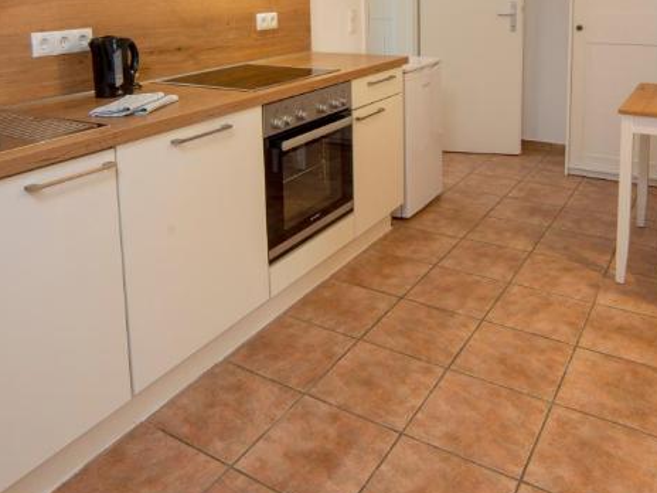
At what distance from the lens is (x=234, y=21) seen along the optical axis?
298 centimetres

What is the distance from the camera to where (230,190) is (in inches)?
89.1

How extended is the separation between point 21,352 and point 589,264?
94.4 inches

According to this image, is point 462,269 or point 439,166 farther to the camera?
point 439,166

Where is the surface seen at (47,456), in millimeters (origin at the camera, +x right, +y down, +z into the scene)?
(-687, 504, 1804)

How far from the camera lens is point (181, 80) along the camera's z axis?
2.65m

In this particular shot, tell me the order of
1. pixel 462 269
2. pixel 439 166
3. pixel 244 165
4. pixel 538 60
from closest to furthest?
pixel 244 165 → pixel 462 269 → pixel 439 166 → pixel 538 60

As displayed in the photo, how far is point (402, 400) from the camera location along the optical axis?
221cm

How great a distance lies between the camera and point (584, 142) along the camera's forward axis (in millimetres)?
4526

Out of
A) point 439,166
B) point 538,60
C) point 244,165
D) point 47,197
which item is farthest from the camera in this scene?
point 538,60

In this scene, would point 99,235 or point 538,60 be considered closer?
point 99,235

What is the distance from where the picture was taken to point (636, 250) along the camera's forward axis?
3.31 metres

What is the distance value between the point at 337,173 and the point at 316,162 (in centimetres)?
19

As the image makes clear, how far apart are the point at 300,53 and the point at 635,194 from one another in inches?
89.0

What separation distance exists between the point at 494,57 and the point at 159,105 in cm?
336

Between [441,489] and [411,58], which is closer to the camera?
[441,489]

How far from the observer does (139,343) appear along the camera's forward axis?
2.02m

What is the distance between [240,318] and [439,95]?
1.99m

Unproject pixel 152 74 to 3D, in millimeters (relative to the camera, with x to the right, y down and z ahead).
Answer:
(-675, -664, 2630)

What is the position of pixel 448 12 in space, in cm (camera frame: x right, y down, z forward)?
(86, -168, 483)

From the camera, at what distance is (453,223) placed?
12.1ft

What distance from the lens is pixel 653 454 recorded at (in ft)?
6.41

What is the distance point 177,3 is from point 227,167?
34.0 inches
